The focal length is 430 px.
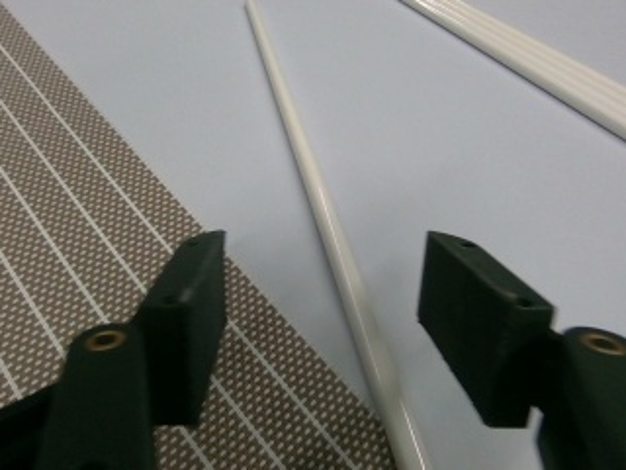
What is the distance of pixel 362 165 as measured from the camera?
15.2 cm

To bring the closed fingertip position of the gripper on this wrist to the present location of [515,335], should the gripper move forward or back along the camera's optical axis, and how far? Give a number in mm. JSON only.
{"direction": "back", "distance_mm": 43}

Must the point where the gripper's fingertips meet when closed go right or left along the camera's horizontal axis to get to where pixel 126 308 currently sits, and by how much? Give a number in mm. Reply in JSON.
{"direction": "left", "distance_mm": 54}

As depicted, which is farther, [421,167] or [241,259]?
[421,167]

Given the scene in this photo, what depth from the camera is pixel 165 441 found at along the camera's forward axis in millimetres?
99

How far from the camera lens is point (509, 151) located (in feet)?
0.54

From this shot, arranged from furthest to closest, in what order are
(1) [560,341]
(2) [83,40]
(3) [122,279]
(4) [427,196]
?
(2) [83,40] → (4) [427,196] → (3) [122,279] → (1) [560,341]

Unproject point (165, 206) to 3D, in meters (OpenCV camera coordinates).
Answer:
(-0.047, -0.009, 0.133)

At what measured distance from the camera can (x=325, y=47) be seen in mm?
185

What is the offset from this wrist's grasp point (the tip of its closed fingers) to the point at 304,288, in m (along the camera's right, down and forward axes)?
(-0.005, 0.008, 0.012)

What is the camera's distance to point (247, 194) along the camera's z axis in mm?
140

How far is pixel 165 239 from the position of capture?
127 millimetres

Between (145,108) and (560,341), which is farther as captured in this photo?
(145,108)

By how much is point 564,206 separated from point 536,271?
3.1 centimetres

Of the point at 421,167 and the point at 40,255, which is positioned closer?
the point at 40,255

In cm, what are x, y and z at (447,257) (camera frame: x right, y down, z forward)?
(2.7, 0.5, 8.8)

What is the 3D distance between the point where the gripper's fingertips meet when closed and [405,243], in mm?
36

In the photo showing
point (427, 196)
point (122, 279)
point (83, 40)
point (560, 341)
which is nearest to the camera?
point (560, 341)

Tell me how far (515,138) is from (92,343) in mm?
163

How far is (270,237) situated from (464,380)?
0.07 meters

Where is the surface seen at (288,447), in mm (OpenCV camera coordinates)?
(-6, 51, 102)

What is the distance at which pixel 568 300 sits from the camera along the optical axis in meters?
0.13

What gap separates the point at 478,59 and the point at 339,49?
0.204 feet

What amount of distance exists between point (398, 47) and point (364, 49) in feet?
0.05

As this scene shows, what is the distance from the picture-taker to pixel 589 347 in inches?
2.63

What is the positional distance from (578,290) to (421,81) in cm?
10.0

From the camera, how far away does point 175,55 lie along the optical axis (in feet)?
0.56
